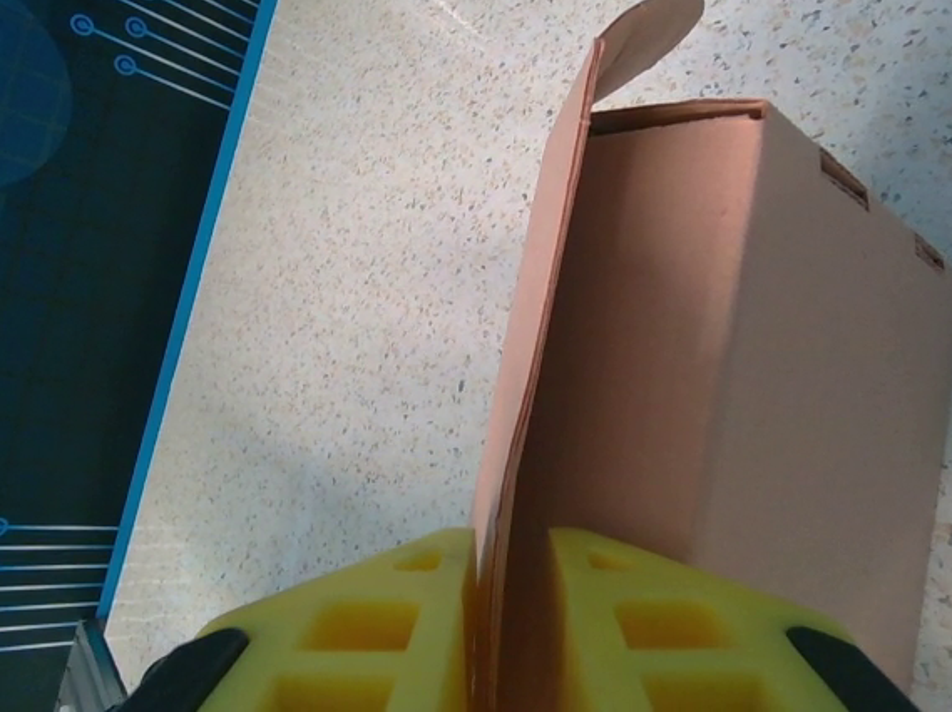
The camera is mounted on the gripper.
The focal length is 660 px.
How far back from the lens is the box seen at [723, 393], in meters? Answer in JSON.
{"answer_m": 0.085}
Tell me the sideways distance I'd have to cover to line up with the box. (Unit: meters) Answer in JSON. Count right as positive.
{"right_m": 0.027}
